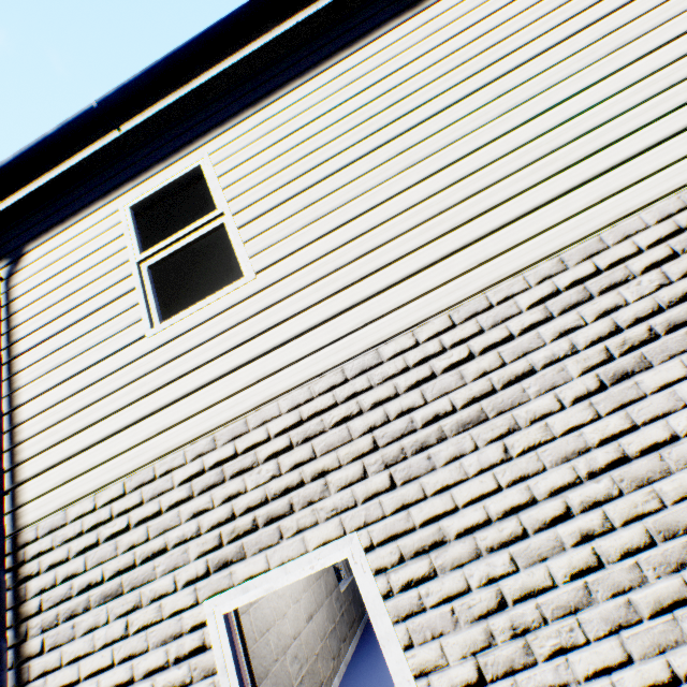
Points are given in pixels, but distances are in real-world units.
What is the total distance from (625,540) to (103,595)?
307cm

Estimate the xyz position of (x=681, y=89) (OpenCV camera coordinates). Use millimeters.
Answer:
(2238, -1683, 2277)

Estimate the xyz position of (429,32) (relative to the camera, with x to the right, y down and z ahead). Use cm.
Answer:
(76, -274, 303)

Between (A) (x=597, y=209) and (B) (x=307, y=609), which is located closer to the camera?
(A) (x=597, y=209)

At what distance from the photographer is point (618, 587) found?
162cm

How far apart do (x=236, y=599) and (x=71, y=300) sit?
2.93 m

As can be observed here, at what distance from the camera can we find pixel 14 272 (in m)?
3.53

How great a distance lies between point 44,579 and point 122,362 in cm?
157

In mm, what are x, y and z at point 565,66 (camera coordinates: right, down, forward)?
(1656, -2073, 2566)

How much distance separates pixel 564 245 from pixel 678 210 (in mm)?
646

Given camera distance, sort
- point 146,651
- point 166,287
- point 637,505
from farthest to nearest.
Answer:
point 166,287
point 146,651
point 637,505

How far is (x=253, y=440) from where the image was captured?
2305mm

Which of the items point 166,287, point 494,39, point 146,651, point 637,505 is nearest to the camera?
point 637,505

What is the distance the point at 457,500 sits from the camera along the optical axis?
6.21 ft

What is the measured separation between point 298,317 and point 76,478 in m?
2.07

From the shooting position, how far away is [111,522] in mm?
2395

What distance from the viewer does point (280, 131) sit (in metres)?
3.14

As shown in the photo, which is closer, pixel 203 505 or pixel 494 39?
pixel 203 505

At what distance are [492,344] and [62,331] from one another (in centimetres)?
358

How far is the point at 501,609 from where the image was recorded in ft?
5.58

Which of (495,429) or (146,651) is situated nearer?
(495,429)

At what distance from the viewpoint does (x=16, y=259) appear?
3590mm

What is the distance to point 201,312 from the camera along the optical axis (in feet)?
9.02
